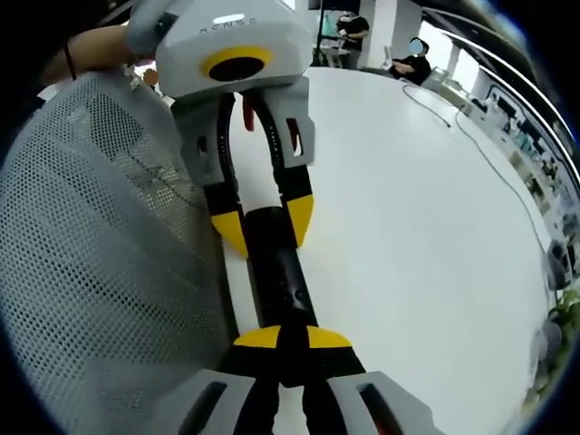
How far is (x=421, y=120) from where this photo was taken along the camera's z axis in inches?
13.60

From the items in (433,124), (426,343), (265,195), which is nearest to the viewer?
(426,343)

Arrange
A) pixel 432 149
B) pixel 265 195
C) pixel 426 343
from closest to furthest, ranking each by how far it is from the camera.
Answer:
pixel 426 343
pixel 265 195
pixel 432 149

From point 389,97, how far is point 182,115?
57.6cm

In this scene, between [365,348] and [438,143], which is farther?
[438,143]

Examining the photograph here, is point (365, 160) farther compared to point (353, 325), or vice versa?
point (365, 160)

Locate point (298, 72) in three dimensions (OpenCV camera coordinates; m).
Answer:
(0.005, -0.087, 0.077)

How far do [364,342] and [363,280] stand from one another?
55mm

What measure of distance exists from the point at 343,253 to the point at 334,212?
45mm

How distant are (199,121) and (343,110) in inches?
12.79

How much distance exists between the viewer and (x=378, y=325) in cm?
13.6

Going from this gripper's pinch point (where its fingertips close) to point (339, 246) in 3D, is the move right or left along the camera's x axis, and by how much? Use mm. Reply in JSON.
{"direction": "right", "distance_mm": 34}

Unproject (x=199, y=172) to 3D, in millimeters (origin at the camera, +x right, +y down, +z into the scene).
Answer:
(-63, -42, 118)

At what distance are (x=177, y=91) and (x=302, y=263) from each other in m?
0.157

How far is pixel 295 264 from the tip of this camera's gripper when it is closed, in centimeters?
4.2

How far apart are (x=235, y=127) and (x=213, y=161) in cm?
20.8

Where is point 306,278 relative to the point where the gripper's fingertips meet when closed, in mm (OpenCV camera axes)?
(3, -16, 31)

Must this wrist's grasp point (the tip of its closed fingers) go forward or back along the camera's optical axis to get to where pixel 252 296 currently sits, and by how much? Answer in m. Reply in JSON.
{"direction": "forward", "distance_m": 0.022}

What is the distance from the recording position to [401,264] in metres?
0.164

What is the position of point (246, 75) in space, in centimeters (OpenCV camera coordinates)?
(-1.9, -6.8, 6.0)

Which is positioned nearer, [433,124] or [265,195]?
[265,195]

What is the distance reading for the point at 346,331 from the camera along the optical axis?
0.445ft

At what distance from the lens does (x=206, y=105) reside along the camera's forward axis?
94 millimetres

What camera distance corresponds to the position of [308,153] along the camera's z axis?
125 millimetres

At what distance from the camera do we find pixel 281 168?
129 mm

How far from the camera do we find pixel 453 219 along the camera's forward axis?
0.191 meters

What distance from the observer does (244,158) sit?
23.4cm
